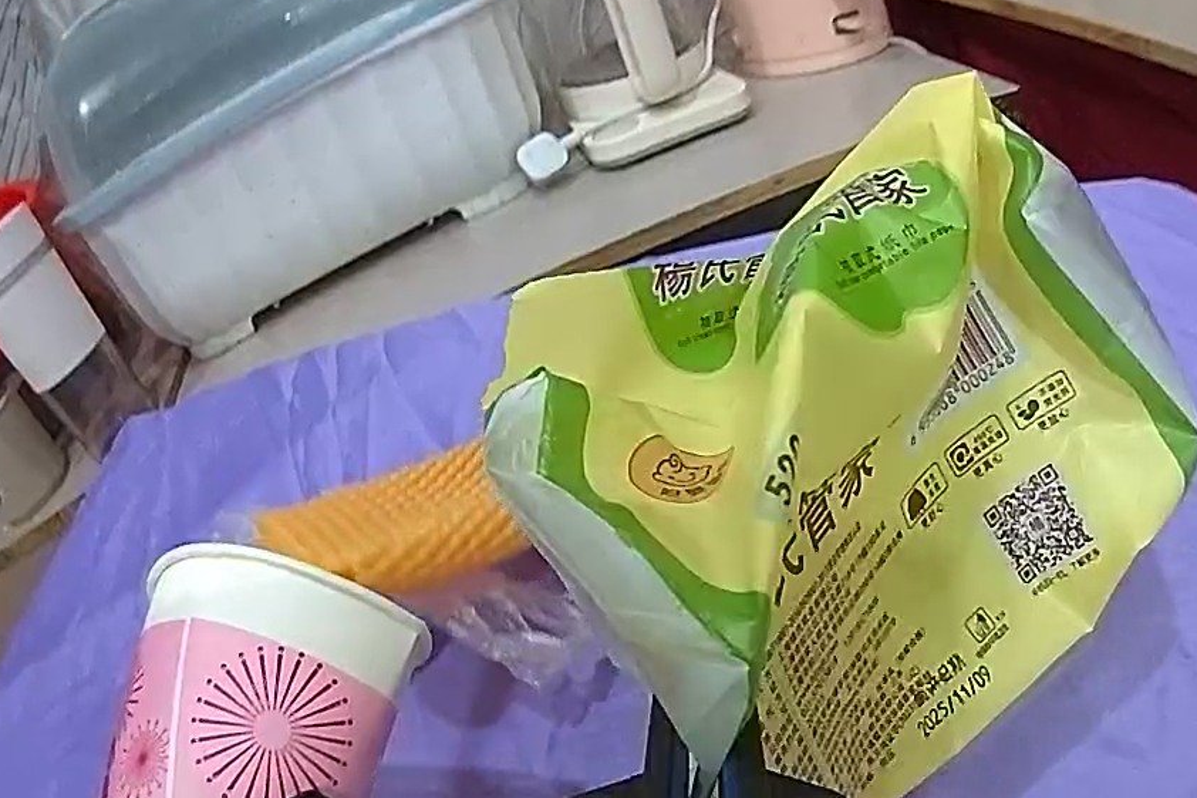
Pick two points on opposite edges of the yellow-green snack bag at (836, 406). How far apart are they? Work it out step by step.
Real size ~ 8.8 cm
Edges: (729, 259), (1034, 676)
Apparent size = sqrt((1034 - 729)**2 + (676 - 259)**2) = 517 px
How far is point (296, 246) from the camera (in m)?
0.610
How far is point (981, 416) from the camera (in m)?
0.138
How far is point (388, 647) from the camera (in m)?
0.179
